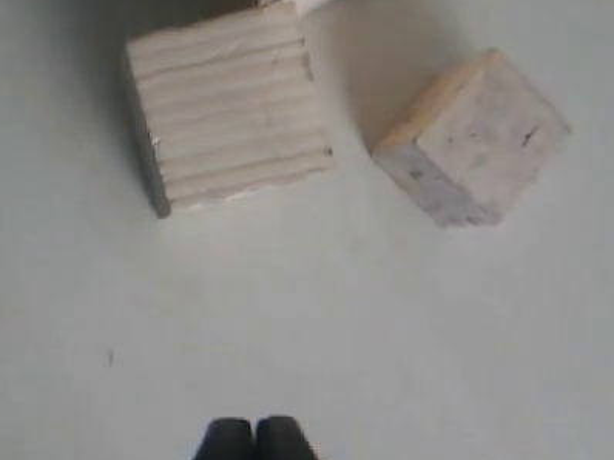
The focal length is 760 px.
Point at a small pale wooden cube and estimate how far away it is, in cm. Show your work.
Pixel: (482, 131)
Edges: (418, 204), (529, 82)
Size in pixels = √((529 - 418)² + (204 - 82)²) = 165 px
Physical size ≈ 5.4 cm
Distance from the camera = focal length × physical size / size in pixels = 760 × 5.4 / 165 = 24.9 cm
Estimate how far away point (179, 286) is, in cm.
26.3
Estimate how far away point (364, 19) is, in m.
0.27
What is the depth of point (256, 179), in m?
0.22
